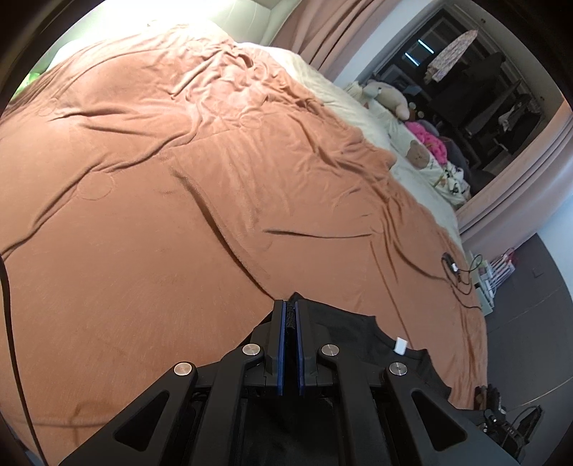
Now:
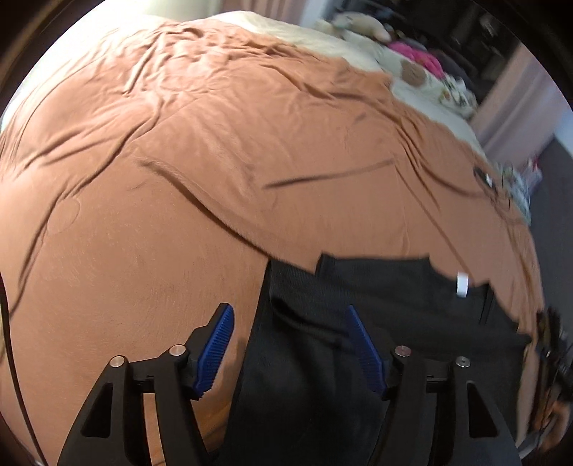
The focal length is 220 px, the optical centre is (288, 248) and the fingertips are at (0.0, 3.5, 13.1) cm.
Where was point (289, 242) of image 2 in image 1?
[272, 278]
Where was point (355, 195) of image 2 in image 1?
[329, 256]
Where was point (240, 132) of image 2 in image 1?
[257, 177]
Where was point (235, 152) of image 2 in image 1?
[249, 194]
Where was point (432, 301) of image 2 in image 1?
[370, 352]
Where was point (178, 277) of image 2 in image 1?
[188, 274]
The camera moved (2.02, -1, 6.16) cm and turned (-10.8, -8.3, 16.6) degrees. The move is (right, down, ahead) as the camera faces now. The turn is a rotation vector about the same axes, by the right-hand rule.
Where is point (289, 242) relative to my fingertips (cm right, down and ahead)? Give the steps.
In image 1: (272, 278)
Lens distortion: small
Corrected for the turn = (272, 278) rotated by (10.8, 8.3, -16.6) degrees = (307, 236)
Shift in x = 307 − 289 = 18 px
Pixels from centre = 307 − 288 = 19 px
Depth = (focal length × move right − pixels from centre × move ahead) / shift = (220 × 2.02 − 19 × 6.16) / 18 = (444.4 − 117.04) / 18 = 327.36 / 18 = 18.2 cm
Right of the camera = (x − centre x) × depth / focal length = (289 − 288) × 18.2 / 220 = 0.1 cm
Down from the camera = (y − centre y) × depth / focal length = (242 − 248) × 18.2 / 220 = -0.5 cm
Offset = (right, down, depth) − fingertips = (0.1, -0.5, 18.2) − (0.0, 3.5, 13.1) = (0.1, -4.0, 5.1) cm
Would closing now pinch that exact spot? no
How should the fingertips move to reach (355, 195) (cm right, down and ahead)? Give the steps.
In image 1: (329, 256)
Lens distortion: small
Corrected for the turn = (329, 256) rotated by (10.8, 8.3, -16.6) degrees = (358, 197)
Shift in x = 358 − 355 = 3 px, too small to triangulate
Depth by eye ≈ 25.0 cm
Right of the camera ≈ 8.0 cm
Down from the camera ≈ -6.4 cm
Offset = (right, down, depth) − fingertips = (8.0, -6.4, 25.0) − (0.0, 3.5, 13.1) = (8.0, -9.9, 11.9) cm
Would closing now pinch that exact spot? no
